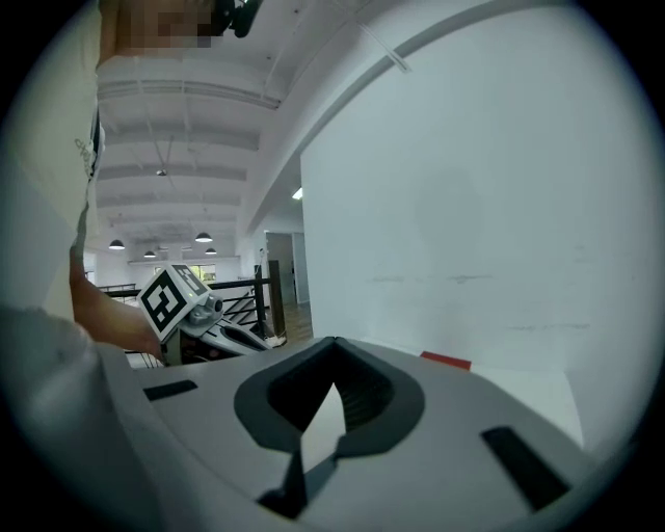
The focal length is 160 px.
(1) Tell me the distance from the viewpoint to the spot at (x=427, y=218). Tell me briefly.
Solution: The spot at (x=427, y=218) sits about 47.3 centimeters away.
(2) For the spot at (x=251, y=315) and the spot at (x=397, y=234), whose distance to the camera is larger? Tell me briefly.
Solution: The spot at (x=251, y=315) is farther.
(3) What distance separates the spot at (x=284, y=214) from the camera? Tell me briefly.
Solution: I'd say 442.9 centimeters.
(4) Between the spot at (x=458, y=242) and the spot at (x=328, y=316), what's closest to the camera? Tell me briefly.
Solution: The spot at (x=458, y=242) is closer.
